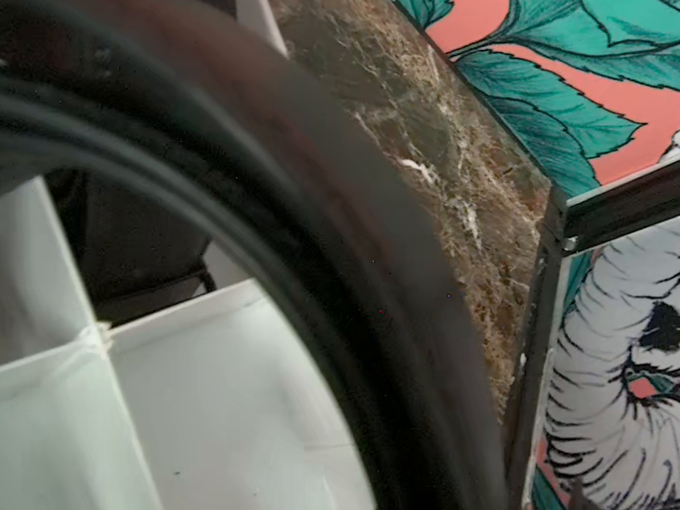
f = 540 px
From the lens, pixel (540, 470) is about 37.3 cm away.
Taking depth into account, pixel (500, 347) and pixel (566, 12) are 22.2 cm apart.
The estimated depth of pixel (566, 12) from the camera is 34.7 cm.
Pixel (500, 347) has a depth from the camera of 32.4 cm.
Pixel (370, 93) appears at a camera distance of 32.2 cm.
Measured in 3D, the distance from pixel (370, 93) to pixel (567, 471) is 26.8 cm.
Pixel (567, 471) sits 35.5 cm from the camera.
